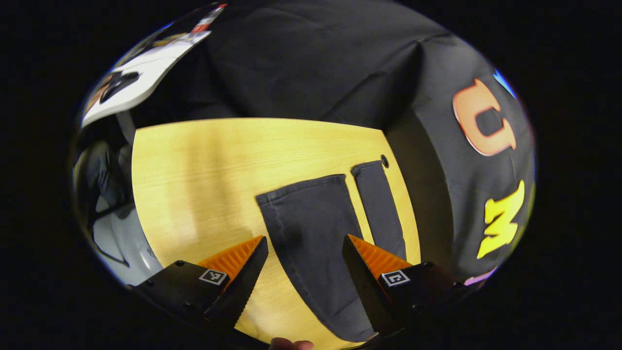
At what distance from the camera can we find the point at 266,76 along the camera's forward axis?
44.9 centimetres

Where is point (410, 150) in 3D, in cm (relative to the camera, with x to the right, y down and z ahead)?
(38.1, -11.8, 49.9)

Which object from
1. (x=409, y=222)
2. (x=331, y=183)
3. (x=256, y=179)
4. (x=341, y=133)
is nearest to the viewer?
(x=256, y=179)

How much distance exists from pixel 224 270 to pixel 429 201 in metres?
0.66

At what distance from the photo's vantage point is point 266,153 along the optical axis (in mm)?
227

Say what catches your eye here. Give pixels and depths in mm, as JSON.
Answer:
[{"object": "jeans", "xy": [311, 228], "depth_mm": 231}, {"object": "table", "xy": [204, 165], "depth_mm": 166}]

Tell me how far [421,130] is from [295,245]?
0.57 meters

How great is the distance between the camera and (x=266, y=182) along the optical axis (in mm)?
213

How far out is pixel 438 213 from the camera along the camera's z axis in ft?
1.47

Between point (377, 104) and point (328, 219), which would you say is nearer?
point (328, 219)

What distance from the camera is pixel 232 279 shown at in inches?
2.58

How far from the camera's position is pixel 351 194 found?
1.042ft

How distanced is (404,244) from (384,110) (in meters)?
0.58

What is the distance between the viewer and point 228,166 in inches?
7.32

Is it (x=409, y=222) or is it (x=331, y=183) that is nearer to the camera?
(x=331, y=183)

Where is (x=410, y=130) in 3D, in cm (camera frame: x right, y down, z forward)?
(37.5, -20.5, 47.2)

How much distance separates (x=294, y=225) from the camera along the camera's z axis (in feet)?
0.71

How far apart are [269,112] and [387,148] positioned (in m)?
0.52
